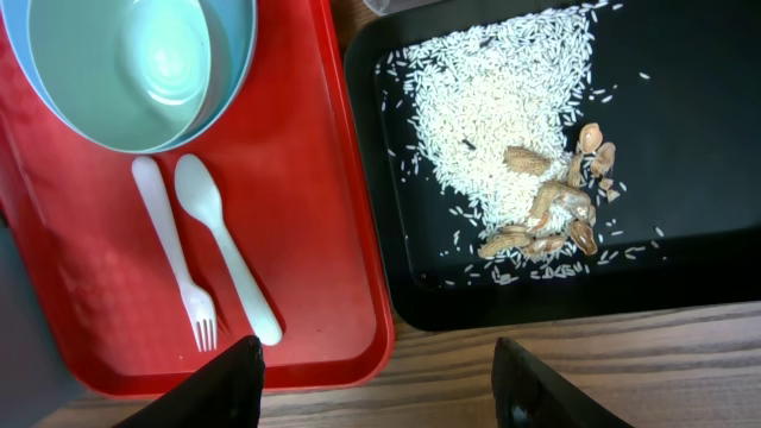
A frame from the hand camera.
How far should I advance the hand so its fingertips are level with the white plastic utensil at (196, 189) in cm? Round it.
Looks like 19cm.
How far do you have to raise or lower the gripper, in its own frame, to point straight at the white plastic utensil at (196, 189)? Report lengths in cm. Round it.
It's 3cm down in the gripper's frame.
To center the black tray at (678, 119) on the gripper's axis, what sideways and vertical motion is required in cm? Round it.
That's 17cm to the right and 3cm up.
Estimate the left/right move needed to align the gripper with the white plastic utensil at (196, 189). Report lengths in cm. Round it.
13cm to the left, roughly.
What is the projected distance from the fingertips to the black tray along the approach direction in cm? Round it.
16cm forward.
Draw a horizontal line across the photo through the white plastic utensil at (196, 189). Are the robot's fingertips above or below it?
The robot's fingertips appear below the white plastic utensil at (196, 189) in the photo.
